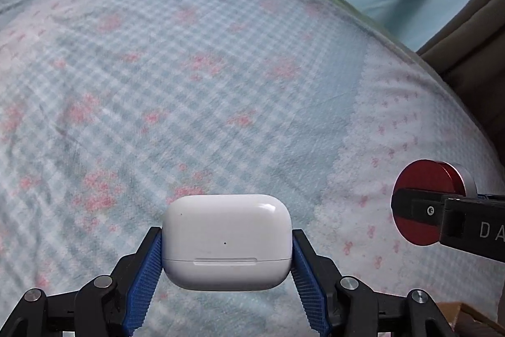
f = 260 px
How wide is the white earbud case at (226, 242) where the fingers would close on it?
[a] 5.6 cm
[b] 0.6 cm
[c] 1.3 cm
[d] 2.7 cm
[a]
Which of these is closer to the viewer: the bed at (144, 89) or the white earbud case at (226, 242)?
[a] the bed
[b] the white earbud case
[b]
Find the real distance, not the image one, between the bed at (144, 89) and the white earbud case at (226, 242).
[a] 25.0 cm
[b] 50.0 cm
[a]
